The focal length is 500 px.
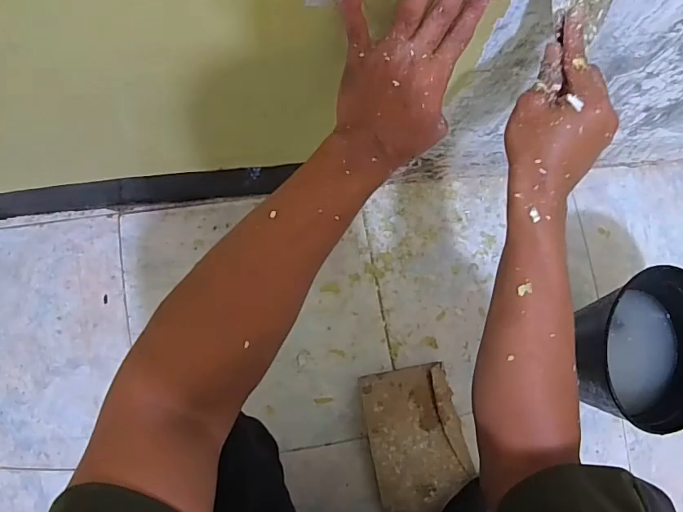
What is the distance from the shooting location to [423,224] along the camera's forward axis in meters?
0.805

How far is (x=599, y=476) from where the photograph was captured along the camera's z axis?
0.323m

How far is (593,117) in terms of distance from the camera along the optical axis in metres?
0.311

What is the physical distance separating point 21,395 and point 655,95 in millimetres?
1070

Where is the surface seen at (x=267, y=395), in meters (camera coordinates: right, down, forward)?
(-0.115, 0.211, 0.730)

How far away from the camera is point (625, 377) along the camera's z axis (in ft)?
2.156

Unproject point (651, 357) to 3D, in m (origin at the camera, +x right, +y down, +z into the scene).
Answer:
(0.466, 0.172, 0.652)

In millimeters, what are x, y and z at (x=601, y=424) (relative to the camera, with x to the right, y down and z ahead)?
(448, 317, 772)

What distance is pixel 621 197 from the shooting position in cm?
85.5

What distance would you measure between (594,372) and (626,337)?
0.118 metres

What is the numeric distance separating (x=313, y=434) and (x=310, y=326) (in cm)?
16.6

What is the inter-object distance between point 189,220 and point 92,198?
174 mm

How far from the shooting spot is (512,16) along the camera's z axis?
383 mm

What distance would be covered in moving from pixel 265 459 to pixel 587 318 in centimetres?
45.5

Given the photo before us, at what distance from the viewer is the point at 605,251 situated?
0.827 m

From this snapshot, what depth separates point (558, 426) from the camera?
35.5cm

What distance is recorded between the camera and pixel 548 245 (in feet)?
1.128
